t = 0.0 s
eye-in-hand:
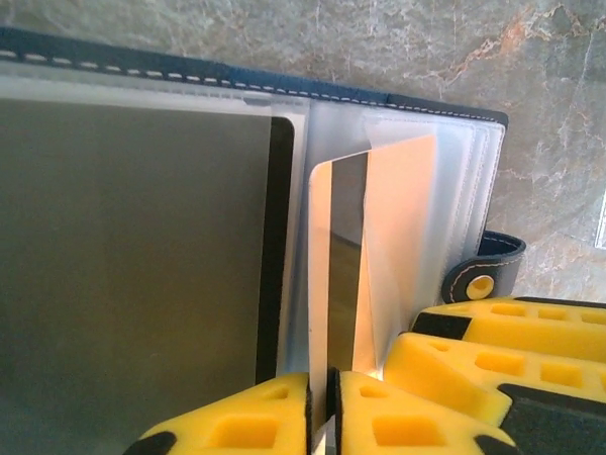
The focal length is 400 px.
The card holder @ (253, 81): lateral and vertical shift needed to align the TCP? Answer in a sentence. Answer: Go 14 mm to the left and 67 mm up.
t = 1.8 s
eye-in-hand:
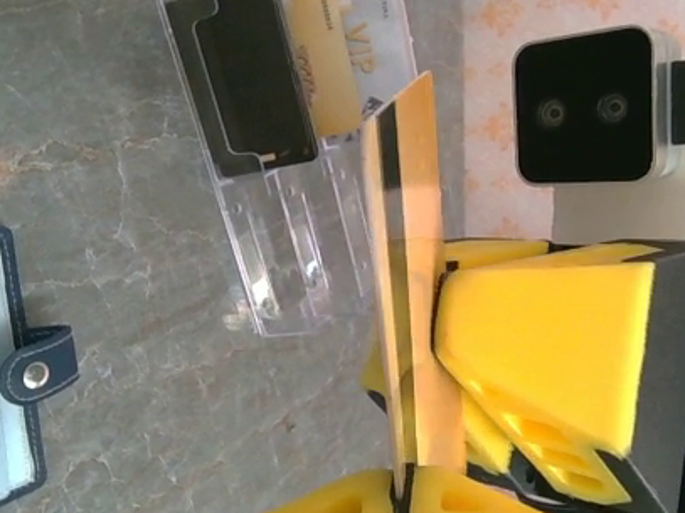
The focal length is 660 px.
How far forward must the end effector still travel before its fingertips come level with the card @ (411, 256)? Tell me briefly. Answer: 20 mm ahead.
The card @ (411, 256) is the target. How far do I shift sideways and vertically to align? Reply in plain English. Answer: 1 mm to the right and 29 mm up, then it's aligned.
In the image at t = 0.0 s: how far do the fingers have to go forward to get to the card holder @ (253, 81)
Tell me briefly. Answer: 12 mm forward.
